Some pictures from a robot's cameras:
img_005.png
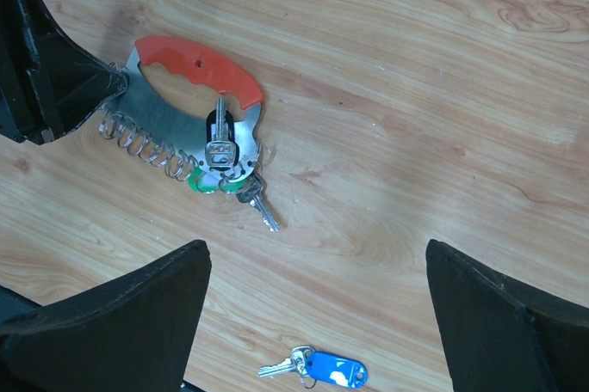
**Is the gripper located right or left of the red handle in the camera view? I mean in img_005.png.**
right

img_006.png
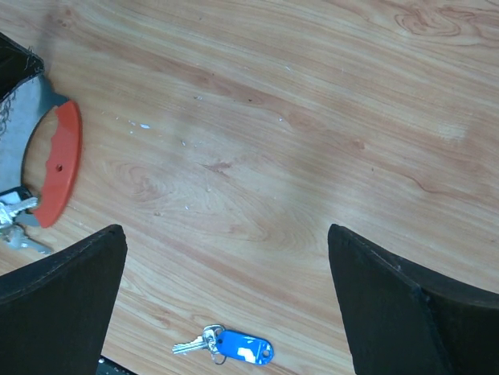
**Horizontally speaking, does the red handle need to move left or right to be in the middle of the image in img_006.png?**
right

